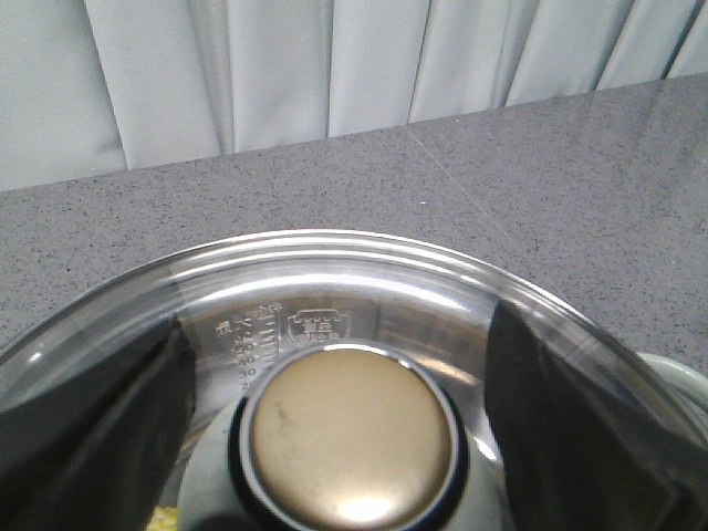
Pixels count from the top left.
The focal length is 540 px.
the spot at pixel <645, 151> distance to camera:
57 cm.
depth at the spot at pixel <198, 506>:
10 cm.
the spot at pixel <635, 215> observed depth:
48 cm.
